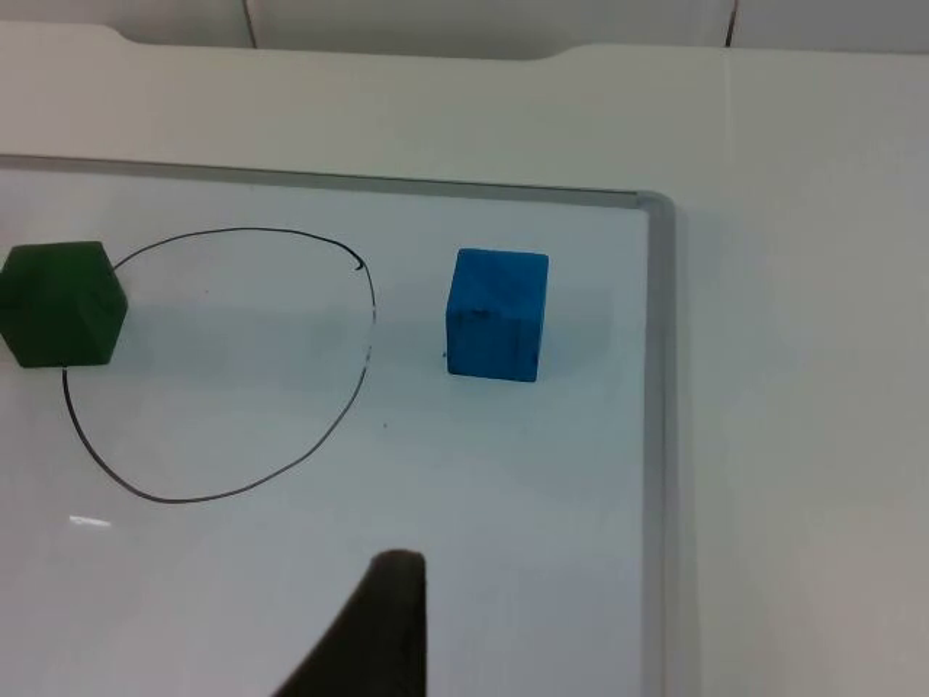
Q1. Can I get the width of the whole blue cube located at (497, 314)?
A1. 4.9 cm

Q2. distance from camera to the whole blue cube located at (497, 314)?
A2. 44.1 cm

